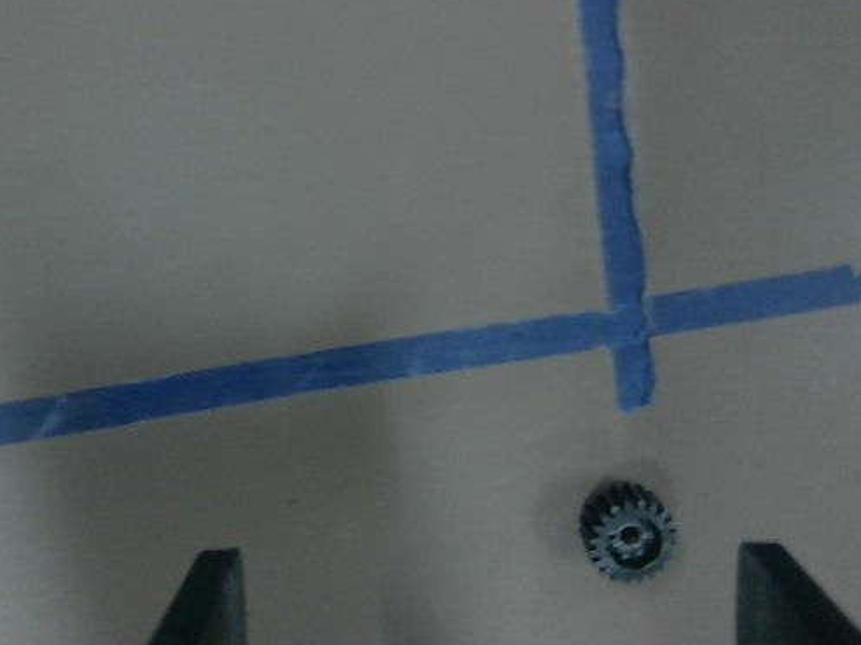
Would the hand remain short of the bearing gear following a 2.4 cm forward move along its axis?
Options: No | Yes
Yes
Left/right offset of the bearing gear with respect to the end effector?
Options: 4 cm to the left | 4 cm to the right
4 cm to the right
